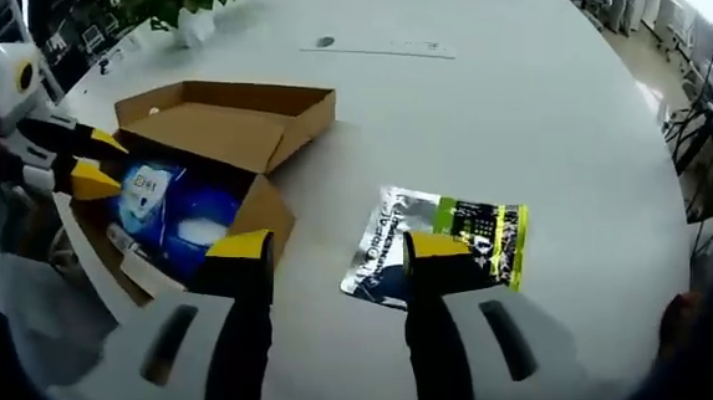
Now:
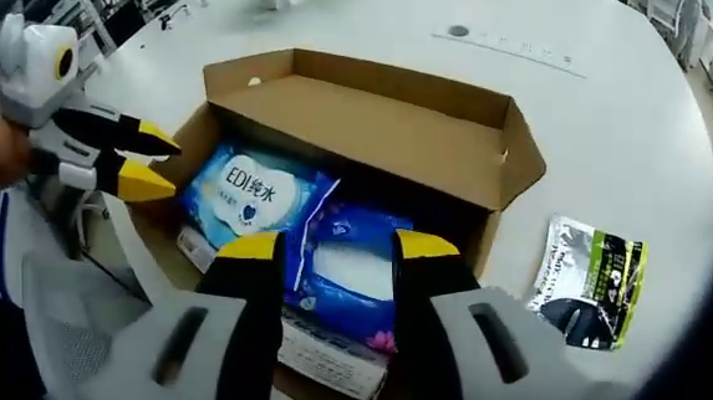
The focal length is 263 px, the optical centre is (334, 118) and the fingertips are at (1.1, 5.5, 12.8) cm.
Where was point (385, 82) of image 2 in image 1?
[248, 98]
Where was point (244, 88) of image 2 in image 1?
[146, 116]
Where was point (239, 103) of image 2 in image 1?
[139, 127]
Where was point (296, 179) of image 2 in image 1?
[168, 173]
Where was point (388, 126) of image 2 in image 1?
[229, 129]
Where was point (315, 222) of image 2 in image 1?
[172, 199]
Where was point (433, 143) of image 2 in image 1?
[253, 136]
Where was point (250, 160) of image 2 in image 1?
[148, 168]
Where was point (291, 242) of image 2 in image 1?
[158, 215]
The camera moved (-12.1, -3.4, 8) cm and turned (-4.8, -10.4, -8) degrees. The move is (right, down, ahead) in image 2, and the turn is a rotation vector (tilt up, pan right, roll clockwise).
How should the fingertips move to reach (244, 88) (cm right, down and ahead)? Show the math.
In image 1: (146, 116)
Lens distortion: too large to triangulate
Estimated depth ≈ 31.0 cm
Right of the camera ≈ -11.1 cm
Down from the camera ≈ -3.7 cm
Offset = (right, down, depth) − fingertips = (-11.1, -3.7, 31.0) − (1.1, 5.5, 12.8) = (-12.2, -9.2, 18.2) cm
Between the fingers? no
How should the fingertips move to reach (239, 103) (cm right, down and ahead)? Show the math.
In image 1: (139, 127)
Lens distortion: too large to triangulate
Estimated depth ≈ 26.4 cm
Right of the camera ≈ -10.0 cm
Down from the camera ≈ -1.6 cm
Offset = (right, down, depth) − fingertips = (-10.0, -1.6, 26.4) − (1.1, 5.5, 12.8) = (-11.1, -7.1, 13.6) cm
Between the fingers? no
